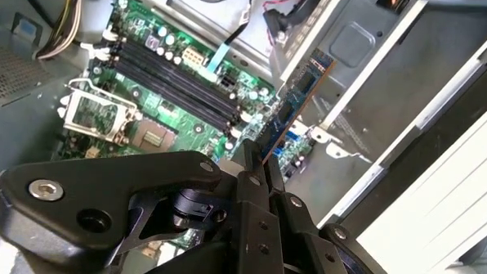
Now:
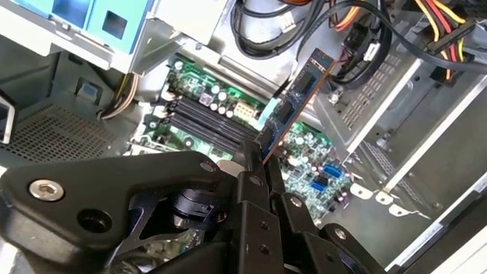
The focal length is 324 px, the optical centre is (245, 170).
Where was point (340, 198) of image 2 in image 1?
[297, 162]
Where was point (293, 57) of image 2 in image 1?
[246, 1]
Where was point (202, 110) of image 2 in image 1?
[148, 56]
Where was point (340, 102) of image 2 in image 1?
[288, 42]
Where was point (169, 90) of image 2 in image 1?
[112, 30]
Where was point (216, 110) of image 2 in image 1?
[163, 54]
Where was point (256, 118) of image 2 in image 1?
[206, 66]
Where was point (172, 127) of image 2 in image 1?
[117, 74]
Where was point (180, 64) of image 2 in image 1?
[125, 1]
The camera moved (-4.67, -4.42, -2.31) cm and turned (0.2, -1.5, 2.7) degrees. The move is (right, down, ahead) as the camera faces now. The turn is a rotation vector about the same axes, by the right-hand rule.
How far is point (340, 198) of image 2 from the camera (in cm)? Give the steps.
Same point in image 1: (297, 162)
Lens distortion: small
With the camera's turn undone = (297, 162) rotated by (-0.2, 1.5, -2.7) degrees = (305, 160)
Disparity in y = 160 - 198 = -38 px
Pixels from centre = 160 - 170 = -10 px
Depth = (focal length * move down - pixels from centre * move ahead) / disparity = (324 * (-4.42) - (-10) * (-2.31)) / (-38) = (-1432.08 - 23.1) / (-38) = -1455.18 / (-38) = 38.3 cm
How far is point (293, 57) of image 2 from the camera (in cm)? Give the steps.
Same point in image 1: (246, 1)
Lens distortion: small
With the camera's turn undone = (246, 1) rotated by (-0.2, 1.5, -2.7) degrees = (247, 2)
Disparity in y = 2 - 57 = -55 px
Pixels from centre = 2 - 170 = -168 px
Depth = (focal length * move down - pixels from centre * move ahead) / disparity = (324 * (-4.42) - (-168) * (-2.31)) / (-55) = (-1432.08 - 388.08) / (-55) = -1820.16 / (-55) = 33.1 cm
